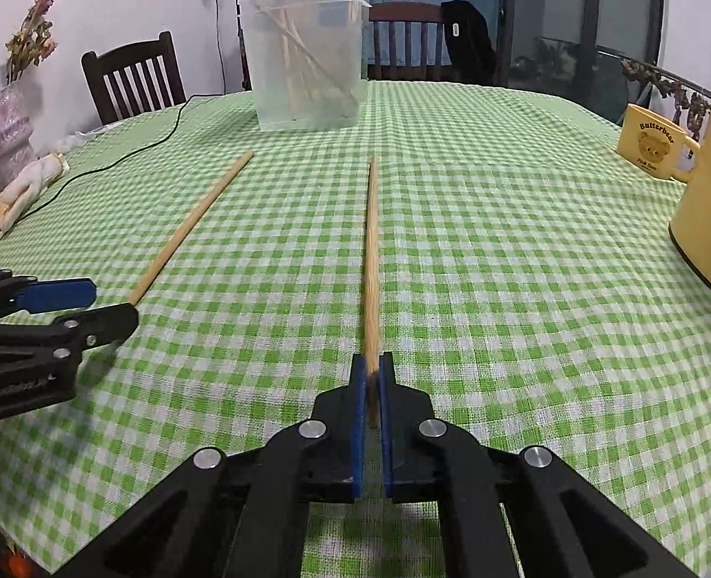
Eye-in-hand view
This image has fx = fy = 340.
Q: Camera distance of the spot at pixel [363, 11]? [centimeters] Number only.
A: 27.9
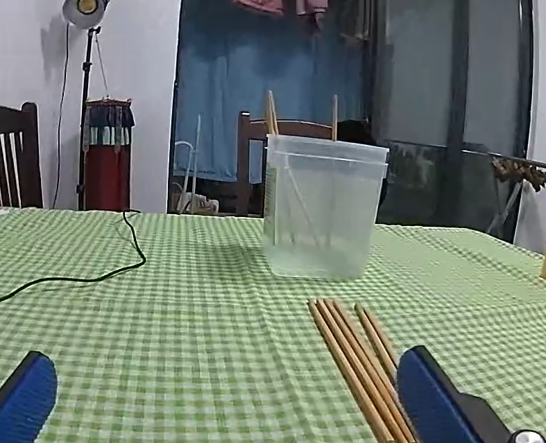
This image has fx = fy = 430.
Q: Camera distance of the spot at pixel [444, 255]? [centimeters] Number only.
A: 71.7
